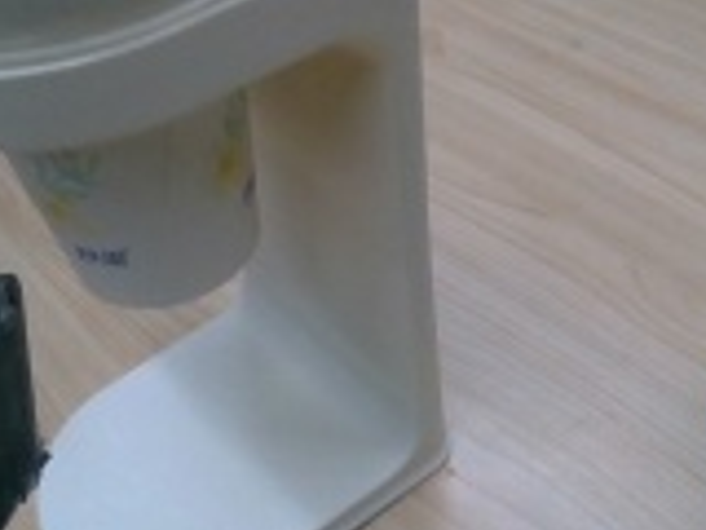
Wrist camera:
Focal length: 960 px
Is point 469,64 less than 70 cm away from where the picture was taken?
Yes.
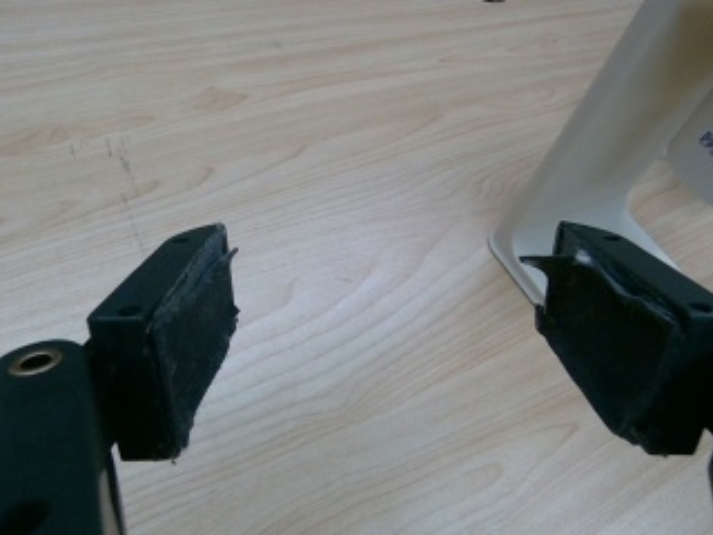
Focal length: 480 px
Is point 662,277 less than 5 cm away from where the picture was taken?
No.
